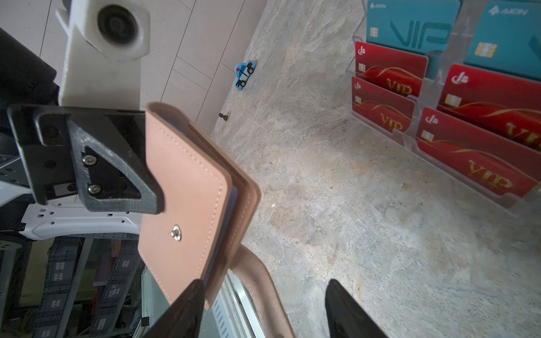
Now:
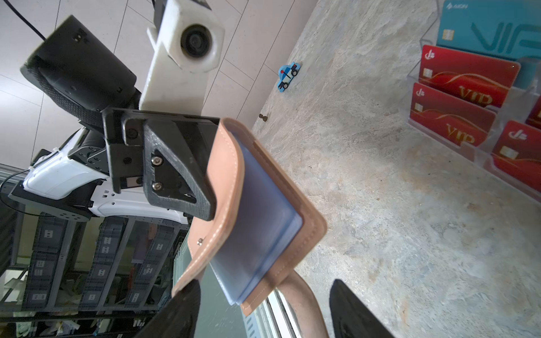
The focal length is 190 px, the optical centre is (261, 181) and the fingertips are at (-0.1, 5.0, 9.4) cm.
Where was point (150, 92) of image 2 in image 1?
[69, 84]
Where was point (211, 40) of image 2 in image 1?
[135, 23]
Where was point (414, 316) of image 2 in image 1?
[367, 291]
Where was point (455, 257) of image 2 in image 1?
[396, 232]
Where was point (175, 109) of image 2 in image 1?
[106, 104]
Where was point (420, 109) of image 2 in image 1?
[360, 101]
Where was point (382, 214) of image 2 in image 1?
[335, 201]
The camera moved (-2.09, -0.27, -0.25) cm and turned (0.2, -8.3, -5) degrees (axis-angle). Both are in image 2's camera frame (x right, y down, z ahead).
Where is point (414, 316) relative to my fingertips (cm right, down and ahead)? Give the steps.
Same point in image 1: (367, 291)
Lens distortion: small
Corrected for the turn = (367, 291) rotated by (-0.2, 8.3, 5) degrees = (395, 313)
Parallax in x = 395 − 414 = -19 px
Pixels from centre = 395 − 261 = 134 px
Depth = (focal length × move right − pixels from centre × move ahead) / parallax = (190 × (-2.09) − 134 × (-0.25)) / (-19) = (-397.1 − (-33.5)) / (-19) = -363.6 / (-19) = 19.1 cm
Right of the camera ≈ 15.5 cm
Down from the camera ≈ 12.7 cm
From the fingertips = (right, down, depth) − fingertips = (15.5, 12.7, 19.1) − (-0.1, 5.0, 9.4) = (15.6, 7.7, 9.7) cm
Between the fingers? no
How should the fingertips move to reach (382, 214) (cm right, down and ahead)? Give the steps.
Same point in image 1: (335, 201)
Lens distortion: small
Corrected for the turn = (335, 201) rotated by (-0.2, 8.3, 5) degrees = (367, 211)
Parallax in x = 367 − 382 = -15 px
Pixels from centre = 367 − 261 = 106 px
Depth = (focal length × move right − pixels from centre × move ahead) / parallax = (190 × (-2.09) − 106 × (-0.25)) / (-15) = (-397.1 − (-26.5)) / (-15) = -370.6 / (-15) = 24.7 cm
Right of the camera ≈ 15.8 cm
Down from the camera ≈ 4.0 cm
From the fingertips = (right, down, depth) − fingertips = (15.8, 4.0, 24.7) − (-0.1, 5.0, 9.4) = (15.9, -1.0, 15.3) cm
Between the fingers? no
